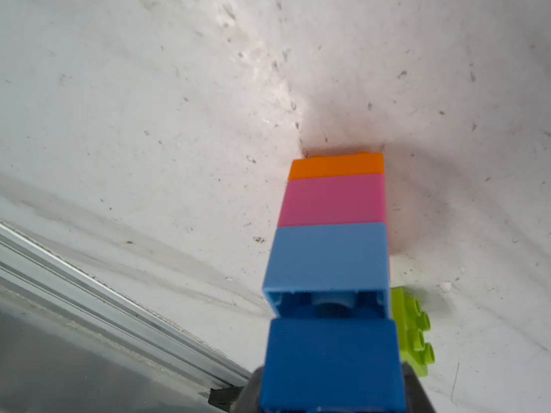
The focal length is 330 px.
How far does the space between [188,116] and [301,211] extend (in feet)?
0.175

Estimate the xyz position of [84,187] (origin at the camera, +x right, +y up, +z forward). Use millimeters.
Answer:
(-80, 8, 160)

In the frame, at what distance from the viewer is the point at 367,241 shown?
8.7cm

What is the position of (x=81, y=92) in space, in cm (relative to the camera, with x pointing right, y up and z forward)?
(-6.4, 3.6, 12.5)

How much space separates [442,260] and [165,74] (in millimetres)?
128

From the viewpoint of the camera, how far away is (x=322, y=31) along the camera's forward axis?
0.093m

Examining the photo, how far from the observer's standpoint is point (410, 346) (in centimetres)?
14.4

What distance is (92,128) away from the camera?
135mm

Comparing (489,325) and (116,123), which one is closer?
(116,123)

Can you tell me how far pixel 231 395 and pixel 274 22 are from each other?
0.258 meters

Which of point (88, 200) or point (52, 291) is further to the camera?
point (52, 291)

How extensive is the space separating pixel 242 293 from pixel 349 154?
104 mm

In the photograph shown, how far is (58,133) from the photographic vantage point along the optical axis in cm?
14.1

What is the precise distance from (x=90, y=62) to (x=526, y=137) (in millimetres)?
142

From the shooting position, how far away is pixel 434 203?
121 millimetres

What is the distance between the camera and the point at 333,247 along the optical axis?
0.088 m

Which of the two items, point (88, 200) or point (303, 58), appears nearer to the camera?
point (303, 58)

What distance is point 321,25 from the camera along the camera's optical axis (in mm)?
92

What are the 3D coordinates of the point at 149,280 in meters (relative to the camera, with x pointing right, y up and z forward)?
(-0.067, -0.037, 0.198)

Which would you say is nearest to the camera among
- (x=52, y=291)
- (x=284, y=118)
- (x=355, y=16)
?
(x=355, y=16)

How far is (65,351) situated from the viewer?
285 mm

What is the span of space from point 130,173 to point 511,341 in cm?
20.2

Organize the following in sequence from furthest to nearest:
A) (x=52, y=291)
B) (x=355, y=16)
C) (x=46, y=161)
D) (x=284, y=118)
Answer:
(x=52, y=291)
(x=46, y=161)
(x=284, y=118)
(x=355, y=16)
